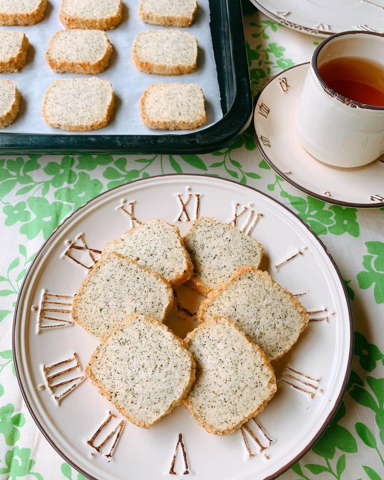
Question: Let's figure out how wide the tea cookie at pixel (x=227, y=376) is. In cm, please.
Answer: To grasp the tea cookie at pixel (x=227, y=376), the gripper must open about 4.1 centimetres.

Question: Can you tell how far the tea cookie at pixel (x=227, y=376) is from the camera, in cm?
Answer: The camera is separated from the tea cookie at pixel (x=227, y=376) by 31.6 centimetres.

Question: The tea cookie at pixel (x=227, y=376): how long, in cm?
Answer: Tip to tip, the tea cookie at pixel (x=227, y=376) measures about 6.0 centimetres.

